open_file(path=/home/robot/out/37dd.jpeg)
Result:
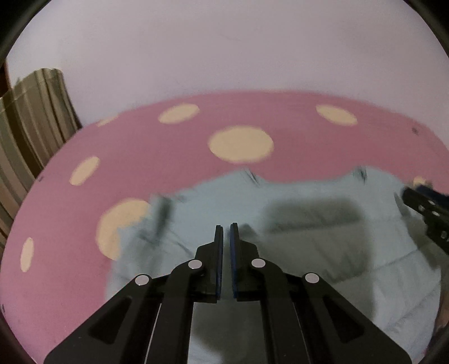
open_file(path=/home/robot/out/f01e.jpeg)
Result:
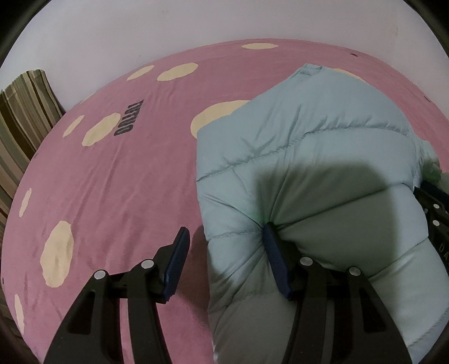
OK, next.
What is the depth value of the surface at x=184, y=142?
18.5 centimeters.
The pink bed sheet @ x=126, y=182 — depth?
It's about 16.6 centimeters away.
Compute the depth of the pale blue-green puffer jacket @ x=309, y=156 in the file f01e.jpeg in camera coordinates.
8.9 centimeters.
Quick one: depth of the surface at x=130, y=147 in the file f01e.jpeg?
The depth is 20.0 centimeters.
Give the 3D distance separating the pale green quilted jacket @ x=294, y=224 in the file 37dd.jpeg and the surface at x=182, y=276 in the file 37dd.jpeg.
Close to 14.1 centimeters.
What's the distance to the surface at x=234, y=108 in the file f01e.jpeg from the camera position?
It's 20.7 centimeters away.
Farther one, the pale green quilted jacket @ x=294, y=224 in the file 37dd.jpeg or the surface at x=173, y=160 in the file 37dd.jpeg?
The farther one is the surface at x=173, y=160 in the file 37dd.jpeg.
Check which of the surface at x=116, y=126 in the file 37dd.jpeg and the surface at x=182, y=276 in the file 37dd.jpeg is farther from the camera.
The surface at x=116, y=126 in the file 37dd.jpeg, by depth.
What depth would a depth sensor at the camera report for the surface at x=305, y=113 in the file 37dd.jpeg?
I'd estimate 34.2 centimeters.
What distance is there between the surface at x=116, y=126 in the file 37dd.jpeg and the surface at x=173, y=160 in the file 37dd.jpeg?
Best guess: 34.7 centimeters.
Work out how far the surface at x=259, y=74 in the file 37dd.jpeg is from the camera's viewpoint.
43.2 centimeters from the camera.
